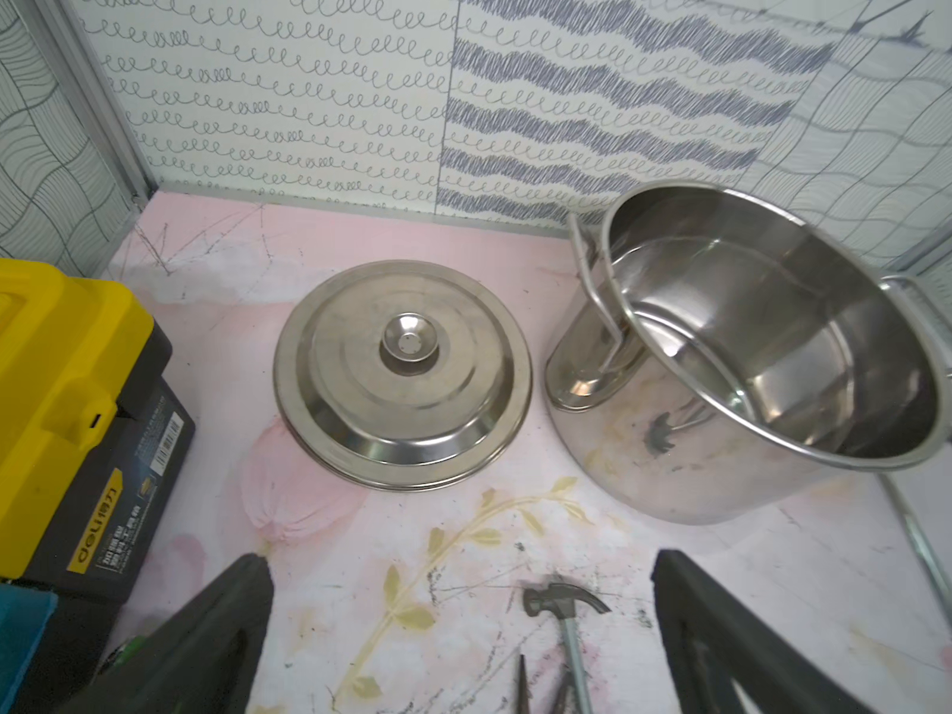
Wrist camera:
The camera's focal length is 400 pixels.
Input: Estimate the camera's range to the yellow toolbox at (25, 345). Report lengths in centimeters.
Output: Roughly 19.0 cm from the viewpoint.
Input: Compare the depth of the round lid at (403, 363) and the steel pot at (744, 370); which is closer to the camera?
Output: The round lid is closer.
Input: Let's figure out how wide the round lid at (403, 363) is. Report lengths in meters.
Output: About 0.261 m across.
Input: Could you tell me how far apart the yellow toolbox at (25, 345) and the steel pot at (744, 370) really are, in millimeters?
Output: 592 mm or so.
